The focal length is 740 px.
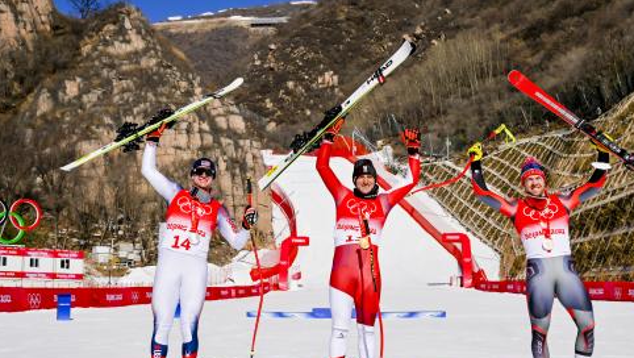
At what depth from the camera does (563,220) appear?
26.7 feet

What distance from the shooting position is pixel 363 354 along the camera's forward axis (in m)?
7.39

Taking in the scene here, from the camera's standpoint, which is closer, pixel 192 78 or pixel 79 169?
pixel 79 169

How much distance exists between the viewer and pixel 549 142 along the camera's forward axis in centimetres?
4511

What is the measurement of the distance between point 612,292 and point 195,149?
45031mm

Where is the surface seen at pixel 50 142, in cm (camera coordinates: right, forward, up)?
(-2131, 5944, 290)

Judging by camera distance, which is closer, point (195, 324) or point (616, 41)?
point (195, 324)

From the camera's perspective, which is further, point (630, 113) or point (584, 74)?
point (584, 74)

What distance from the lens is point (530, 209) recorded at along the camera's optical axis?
8.32 m

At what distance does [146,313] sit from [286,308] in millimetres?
4158

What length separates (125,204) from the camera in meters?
57.0

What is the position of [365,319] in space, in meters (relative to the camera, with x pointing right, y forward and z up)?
(0.48, 7.40, -1.39)

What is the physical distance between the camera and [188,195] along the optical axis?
8.13 metres

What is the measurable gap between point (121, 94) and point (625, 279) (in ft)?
166

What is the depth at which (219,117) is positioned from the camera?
222 feet

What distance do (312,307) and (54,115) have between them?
45535mm

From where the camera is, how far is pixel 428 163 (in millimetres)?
60004

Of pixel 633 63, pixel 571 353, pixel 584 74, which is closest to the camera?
pixel 571 353

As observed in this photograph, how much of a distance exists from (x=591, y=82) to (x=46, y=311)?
50.8 metres

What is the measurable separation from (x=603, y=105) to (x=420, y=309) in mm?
40023

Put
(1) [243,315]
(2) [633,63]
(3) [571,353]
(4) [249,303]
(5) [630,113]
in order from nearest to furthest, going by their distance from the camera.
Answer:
(3) [571,353], (1) [243,315], (4) [249,303], (5) [630,113], (2) [633,63]

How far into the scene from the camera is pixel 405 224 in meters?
44.1

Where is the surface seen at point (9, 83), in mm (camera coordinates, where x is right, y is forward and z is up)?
(-26804, 64721, 8323)
